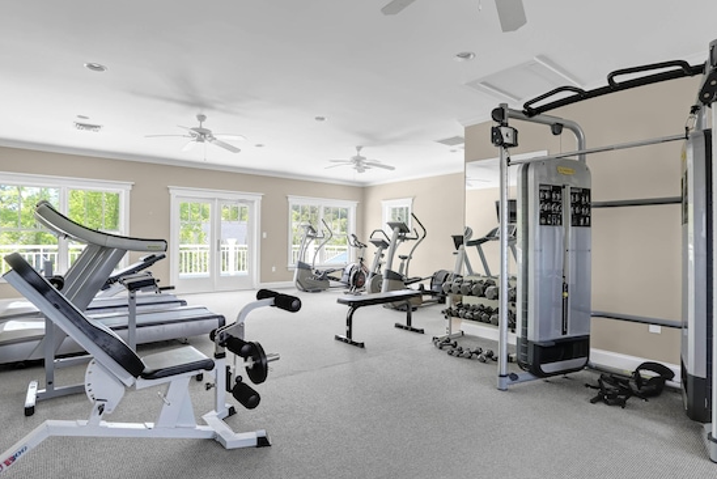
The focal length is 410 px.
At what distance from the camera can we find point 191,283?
25.8ft

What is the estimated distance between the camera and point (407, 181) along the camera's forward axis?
9.18 metres

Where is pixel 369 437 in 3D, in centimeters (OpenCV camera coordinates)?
(6, 111, 228)

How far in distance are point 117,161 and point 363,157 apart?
4297mm

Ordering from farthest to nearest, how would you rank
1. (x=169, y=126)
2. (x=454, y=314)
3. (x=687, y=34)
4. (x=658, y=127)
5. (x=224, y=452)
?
(x=169, y=126), (x=454, y=314), (x=658, y=127), (x=687, y=34), (x=224, y=452)

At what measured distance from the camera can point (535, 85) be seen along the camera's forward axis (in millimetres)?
3858

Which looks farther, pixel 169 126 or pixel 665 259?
pixel 169 126

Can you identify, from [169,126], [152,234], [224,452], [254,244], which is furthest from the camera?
[254,244]

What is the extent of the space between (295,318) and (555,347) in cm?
340

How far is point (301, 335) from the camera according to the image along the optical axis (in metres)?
4.62

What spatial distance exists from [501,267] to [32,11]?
143 inches

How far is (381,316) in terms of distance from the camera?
5883 mm

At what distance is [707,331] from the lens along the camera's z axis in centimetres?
229

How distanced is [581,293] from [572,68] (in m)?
1.93

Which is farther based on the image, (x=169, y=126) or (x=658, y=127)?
(x=169, y=126)

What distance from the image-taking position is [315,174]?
9123 millimetres

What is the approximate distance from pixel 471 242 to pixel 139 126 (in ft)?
14.7

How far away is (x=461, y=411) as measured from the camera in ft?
8.68

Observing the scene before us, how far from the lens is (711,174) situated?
89.9 inches

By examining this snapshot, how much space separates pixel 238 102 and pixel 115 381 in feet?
11.1

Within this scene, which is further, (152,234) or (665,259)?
(152,234)

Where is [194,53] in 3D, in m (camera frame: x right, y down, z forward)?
(-1.31, -1.48, 3.21)

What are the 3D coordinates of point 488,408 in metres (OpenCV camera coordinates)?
(0.86, 1.12, 2.70)
